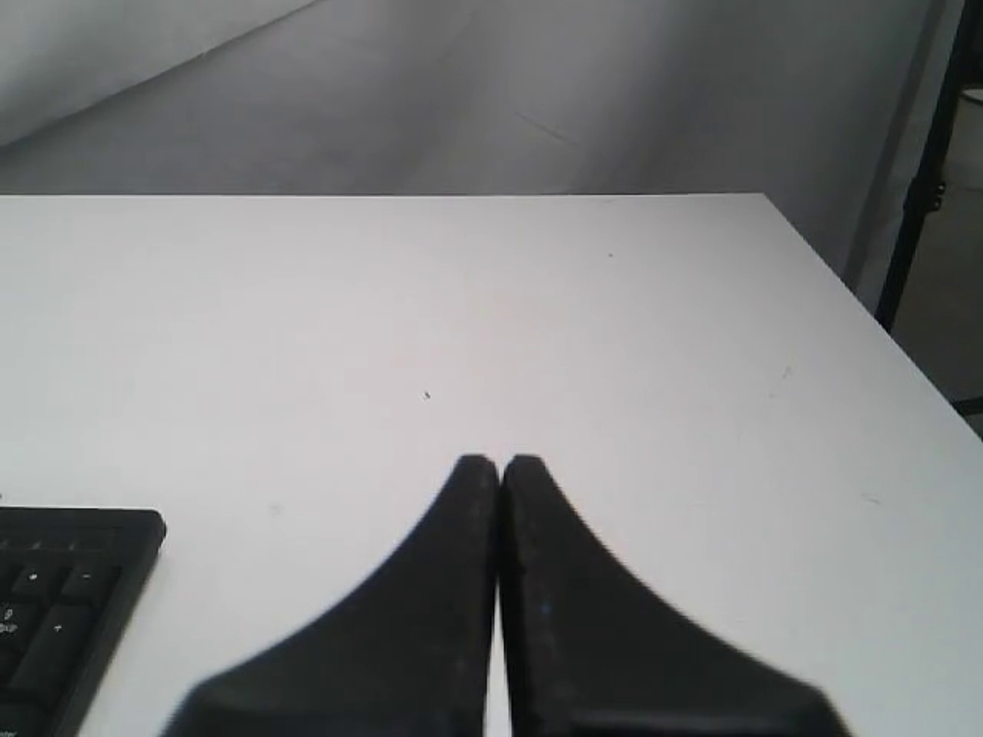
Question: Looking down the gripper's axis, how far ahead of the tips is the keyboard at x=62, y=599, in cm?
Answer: The keyboard at x=62, y=599: 12.9 centimeters.

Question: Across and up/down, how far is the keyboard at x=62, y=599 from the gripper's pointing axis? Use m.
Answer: Shift 0.156 meters to the left and 0.113 meters down.

